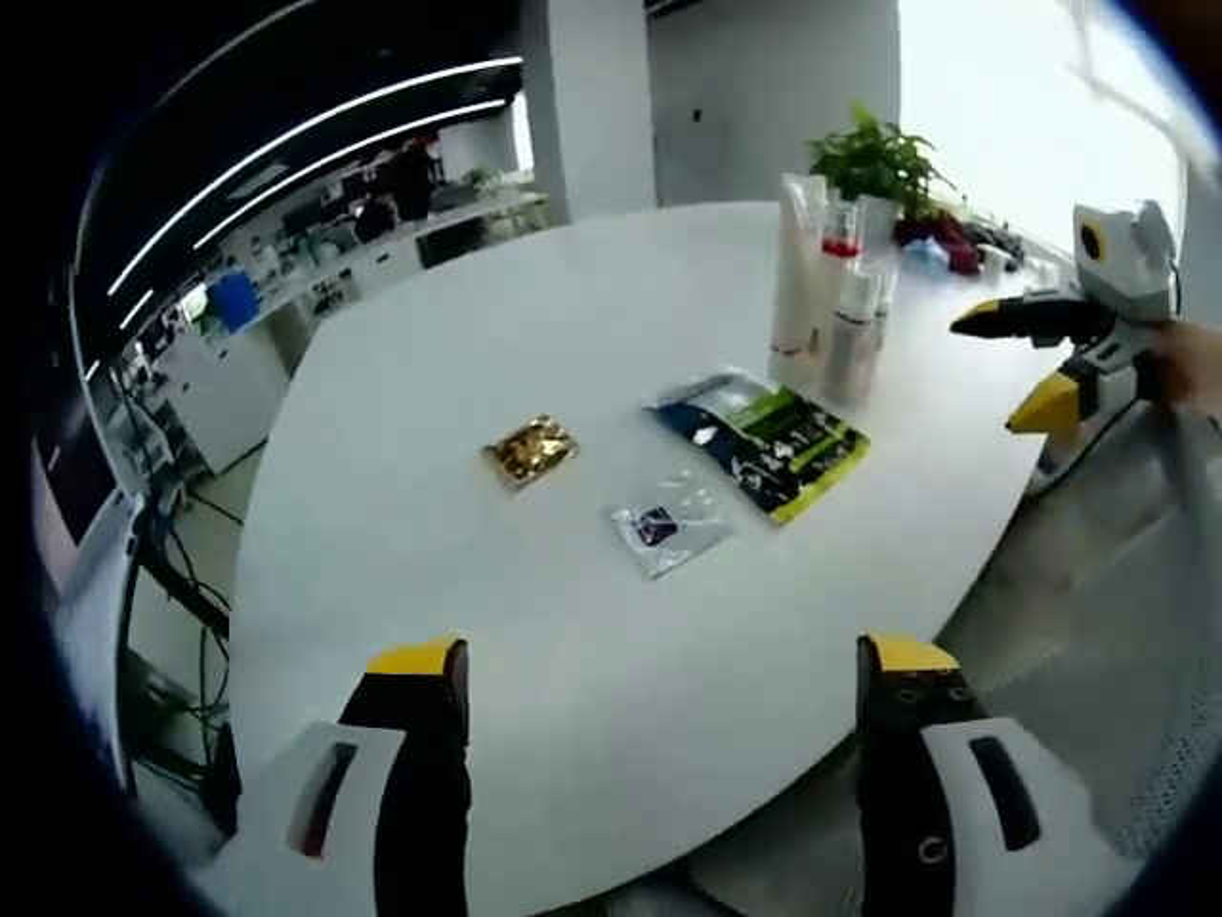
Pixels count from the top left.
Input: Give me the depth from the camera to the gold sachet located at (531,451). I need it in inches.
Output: About 12.1 in.
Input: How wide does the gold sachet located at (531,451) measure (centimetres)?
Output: About 5.7 cm.
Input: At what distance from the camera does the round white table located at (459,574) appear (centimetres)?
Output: About 23.3 cm.
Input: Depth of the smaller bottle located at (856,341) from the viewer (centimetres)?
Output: About 27.9 cm.
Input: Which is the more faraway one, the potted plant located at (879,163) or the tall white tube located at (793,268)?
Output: The potted plant.
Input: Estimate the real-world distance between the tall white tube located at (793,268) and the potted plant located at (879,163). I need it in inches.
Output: About 30.6 in.
